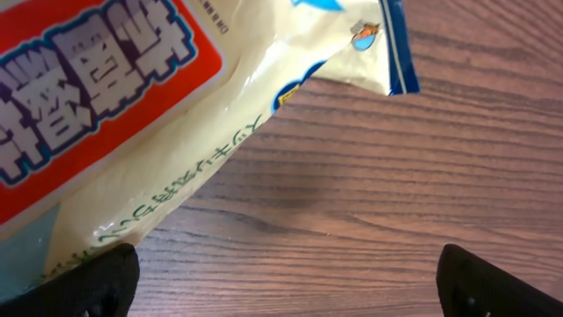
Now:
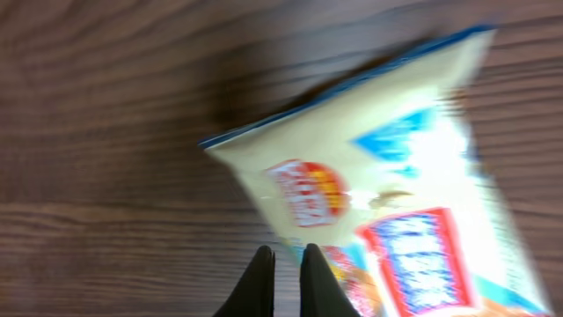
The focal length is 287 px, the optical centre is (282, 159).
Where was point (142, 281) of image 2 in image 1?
out of view
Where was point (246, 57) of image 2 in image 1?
out of view
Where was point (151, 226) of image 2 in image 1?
out of view
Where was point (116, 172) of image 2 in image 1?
out of view
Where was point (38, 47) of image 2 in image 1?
out of view
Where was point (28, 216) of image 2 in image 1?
out of view
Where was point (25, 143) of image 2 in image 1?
out of view
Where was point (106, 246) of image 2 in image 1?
out of view
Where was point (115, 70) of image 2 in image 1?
out of view
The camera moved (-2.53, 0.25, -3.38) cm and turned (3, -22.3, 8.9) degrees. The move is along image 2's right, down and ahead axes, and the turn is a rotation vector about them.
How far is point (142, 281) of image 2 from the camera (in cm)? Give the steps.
Match in image 1: out of view, so can't triangulate
Depth ≈ 18.1 cm
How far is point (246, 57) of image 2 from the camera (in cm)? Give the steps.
Match in image 1: out of view, so can't triangulate
Depth ≈ 14.6 cm
